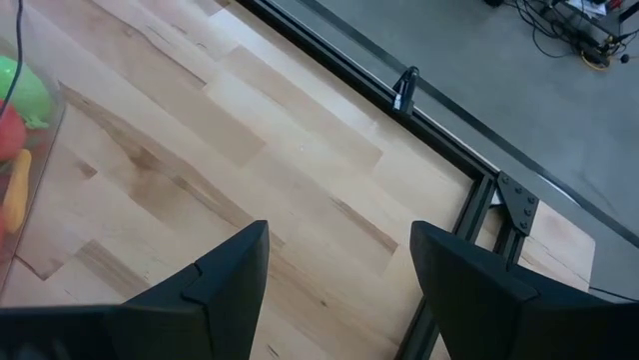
Determine how far the end effector tips are from the lime-green fruit at x=30, y=98. Answer in centimeters. Use a full sentence. The straight-line distance between the gripper tips and the lime-green fruit at x=30, y=98 is 35.2 cm.
